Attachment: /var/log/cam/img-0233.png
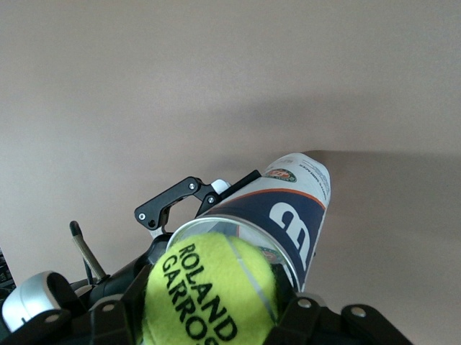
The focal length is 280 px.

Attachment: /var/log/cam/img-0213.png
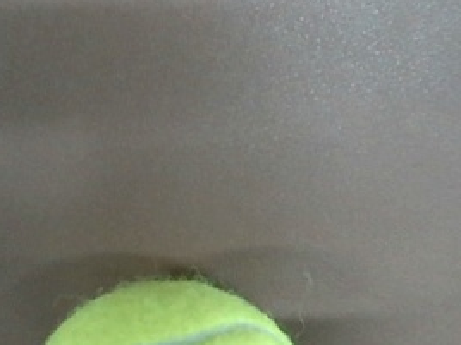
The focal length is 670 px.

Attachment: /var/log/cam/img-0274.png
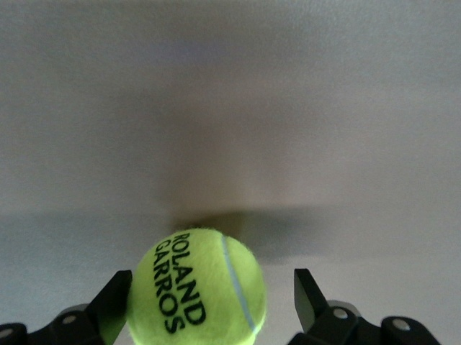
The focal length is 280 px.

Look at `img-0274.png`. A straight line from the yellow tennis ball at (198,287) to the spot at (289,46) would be 0.107 metres long.
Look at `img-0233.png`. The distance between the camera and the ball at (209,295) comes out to 0.108 metres.
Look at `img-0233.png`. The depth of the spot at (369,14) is 0.248 metres.
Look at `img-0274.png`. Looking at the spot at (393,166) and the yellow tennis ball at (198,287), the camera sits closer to the yellow tennis ball at (198,287).
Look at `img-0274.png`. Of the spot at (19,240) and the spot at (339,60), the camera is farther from the spot at (19,240).
